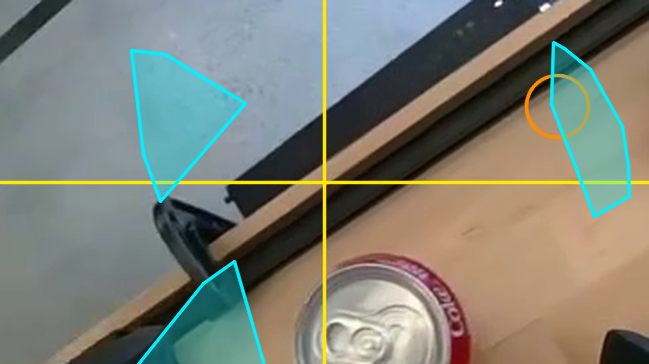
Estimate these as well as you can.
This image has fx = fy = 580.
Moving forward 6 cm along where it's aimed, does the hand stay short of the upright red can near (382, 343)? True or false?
True.
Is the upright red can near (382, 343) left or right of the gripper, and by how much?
Right by 1.2 cm.
